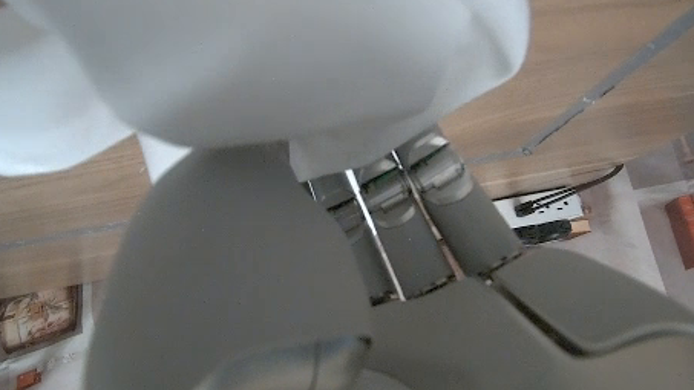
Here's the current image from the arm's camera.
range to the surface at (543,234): 56.0 cm
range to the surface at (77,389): 52.4 cm
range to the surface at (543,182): 51.1 cm
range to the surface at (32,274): 43.5 cm
